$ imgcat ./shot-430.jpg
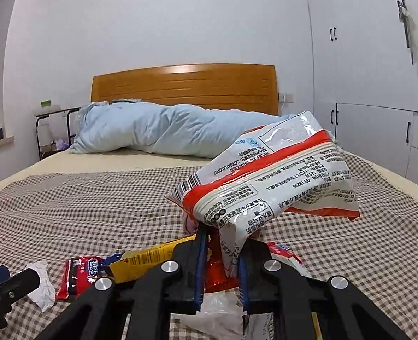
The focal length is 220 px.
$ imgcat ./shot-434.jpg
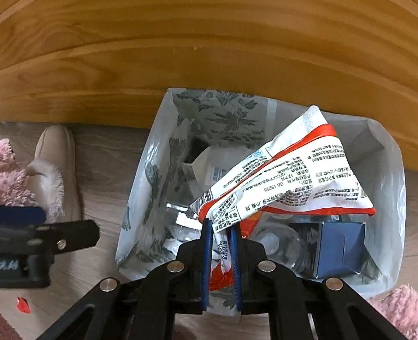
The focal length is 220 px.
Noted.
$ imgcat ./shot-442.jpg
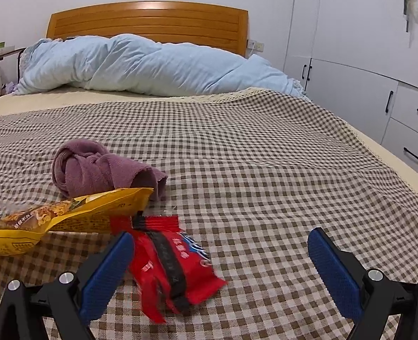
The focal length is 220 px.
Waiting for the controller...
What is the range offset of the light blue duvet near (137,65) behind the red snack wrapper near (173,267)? 0.502 m
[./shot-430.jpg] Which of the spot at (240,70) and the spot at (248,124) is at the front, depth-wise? the spot at (248,124)
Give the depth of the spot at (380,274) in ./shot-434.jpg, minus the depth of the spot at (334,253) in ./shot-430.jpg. -0.145 m
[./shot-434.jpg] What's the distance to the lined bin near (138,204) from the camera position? 0.186 m
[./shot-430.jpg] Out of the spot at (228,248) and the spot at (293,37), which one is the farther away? the spot at (293,37)
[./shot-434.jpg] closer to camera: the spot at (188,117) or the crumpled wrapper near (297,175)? the crumpled wrapper near (297,175)
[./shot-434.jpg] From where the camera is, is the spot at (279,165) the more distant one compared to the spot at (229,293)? no
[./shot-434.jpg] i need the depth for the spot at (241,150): 0.270 m
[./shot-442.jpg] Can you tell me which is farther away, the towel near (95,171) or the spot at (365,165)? the spot at (365,165)
